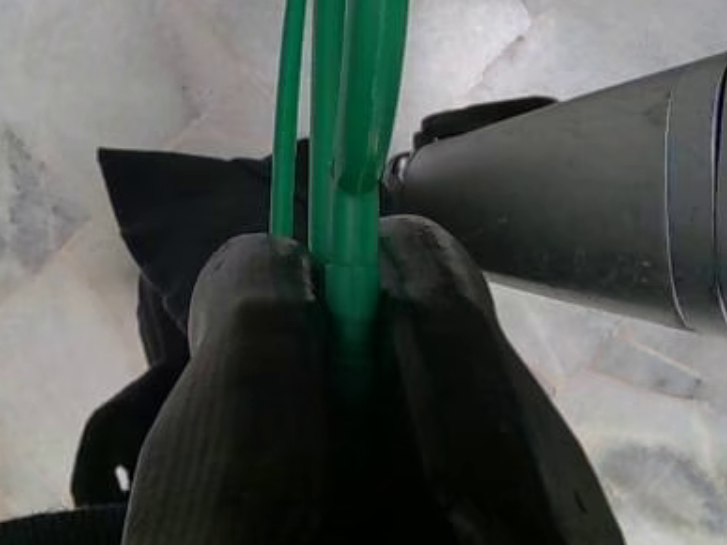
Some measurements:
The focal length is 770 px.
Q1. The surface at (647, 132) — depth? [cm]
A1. 22.9 centimetres

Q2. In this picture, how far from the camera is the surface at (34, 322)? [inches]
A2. 27.3 inches

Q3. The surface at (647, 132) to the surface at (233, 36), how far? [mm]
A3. 510 millimetres

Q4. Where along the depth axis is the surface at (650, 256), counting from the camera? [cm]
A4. 22.5 centimetres

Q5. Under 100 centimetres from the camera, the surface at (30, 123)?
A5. Yes

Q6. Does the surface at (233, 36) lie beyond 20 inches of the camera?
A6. Yes

